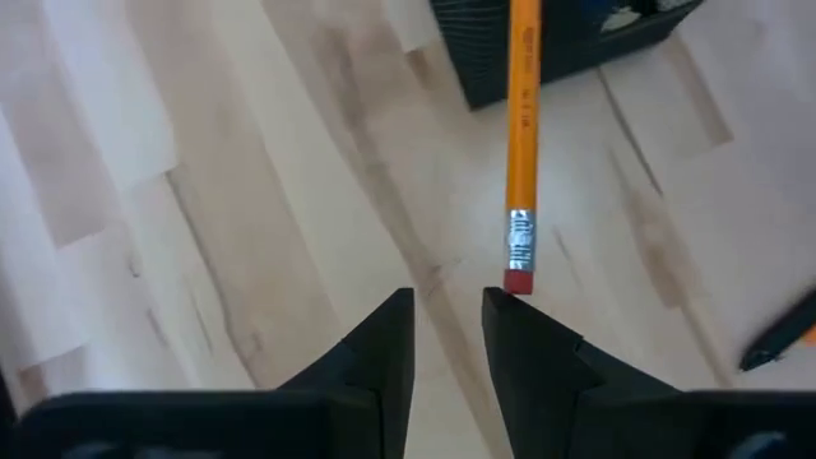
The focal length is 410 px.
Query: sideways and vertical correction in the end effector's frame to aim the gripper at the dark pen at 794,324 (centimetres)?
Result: right by 17.6 centimetres and down by 5.4 centimetres
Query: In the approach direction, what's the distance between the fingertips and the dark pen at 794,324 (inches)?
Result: approximately 3.0 inches
